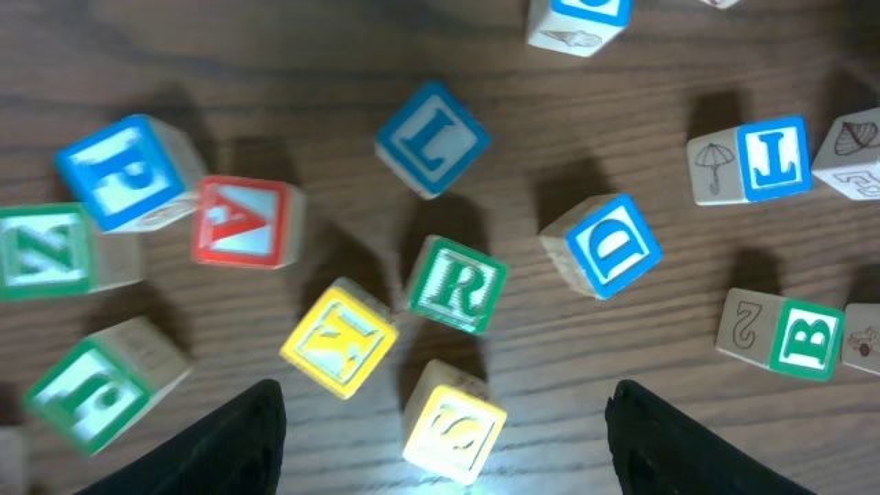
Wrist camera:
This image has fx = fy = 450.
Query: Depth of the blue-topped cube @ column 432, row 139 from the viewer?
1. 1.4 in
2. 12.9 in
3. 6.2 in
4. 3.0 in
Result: 3
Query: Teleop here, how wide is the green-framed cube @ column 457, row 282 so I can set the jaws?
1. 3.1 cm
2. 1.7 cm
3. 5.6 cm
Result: 1
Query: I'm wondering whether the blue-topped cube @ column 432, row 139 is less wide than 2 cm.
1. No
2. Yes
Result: 1
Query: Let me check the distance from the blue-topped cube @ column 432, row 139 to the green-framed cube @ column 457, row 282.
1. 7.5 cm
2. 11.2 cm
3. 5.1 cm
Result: 3
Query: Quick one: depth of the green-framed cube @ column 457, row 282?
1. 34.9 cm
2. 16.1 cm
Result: 2
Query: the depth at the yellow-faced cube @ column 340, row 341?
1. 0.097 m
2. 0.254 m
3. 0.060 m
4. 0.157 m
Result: 4
